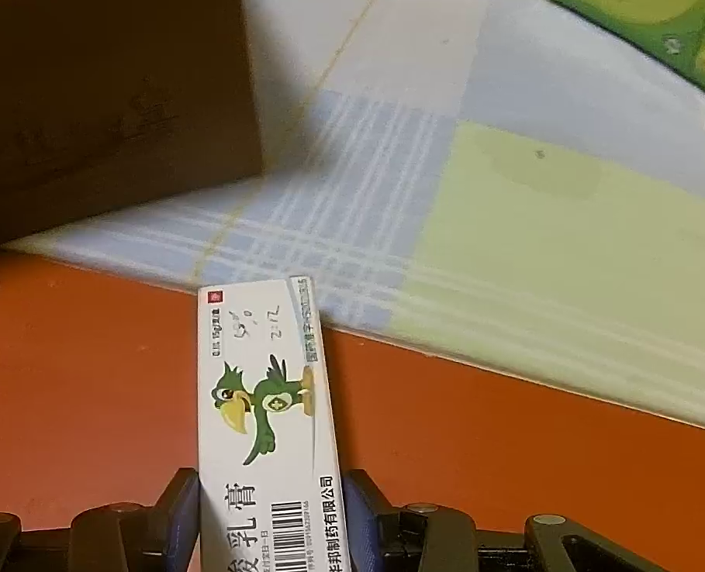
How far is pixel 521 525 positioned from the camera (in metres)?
0.170

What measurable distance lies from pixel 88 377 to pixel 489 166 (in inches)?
7.75

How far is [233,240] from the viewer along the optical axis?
23.3cm

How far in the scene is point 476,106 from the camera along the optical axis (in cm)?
29.2

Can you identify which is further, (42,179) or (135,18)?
(42,179)

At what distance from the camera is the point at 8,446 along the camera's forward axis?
0.583 feet

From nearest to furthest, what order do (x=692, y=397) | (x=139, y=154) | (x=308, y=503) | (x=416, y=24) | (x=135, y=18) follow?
(x=308, y=503), (x=135, y=18), (x=692, y=397), (x=139, y=154), (x=416, y=24)

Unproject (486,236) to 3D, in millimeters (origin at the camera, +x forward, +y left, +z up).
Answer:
(239, -56, 21)

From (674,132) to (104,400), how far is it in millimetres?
322

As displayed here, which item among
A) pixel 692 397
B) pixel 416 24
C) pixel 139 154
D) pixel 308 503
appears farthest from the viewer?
pixel 416 24

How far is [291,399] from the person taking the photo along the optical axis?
0.141m

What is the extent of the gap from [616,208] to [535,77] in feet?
0.343

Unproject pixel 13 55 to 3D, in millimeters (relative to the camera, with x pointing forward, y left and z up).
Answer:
(164, 112, 83)

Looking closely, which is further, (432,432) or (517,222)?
(517,222)

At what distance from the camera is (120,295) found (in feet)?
0.717

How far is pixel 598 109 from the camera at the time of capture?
298 millimetres

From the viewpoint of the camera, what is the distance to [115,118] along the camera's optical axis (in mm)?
204

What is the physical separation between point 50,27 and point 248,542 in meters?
0.171

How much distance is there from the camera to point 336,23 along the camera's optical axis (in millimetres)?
341

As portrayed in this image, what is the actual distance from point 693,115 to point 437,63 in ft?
0.537

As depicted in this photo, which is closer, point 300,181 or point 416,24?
point 300,181

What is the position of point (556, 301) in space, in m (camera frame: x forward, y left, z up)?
(0.221, -0.081, -0.005)

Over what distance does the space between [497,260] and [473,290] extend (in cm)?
1.9
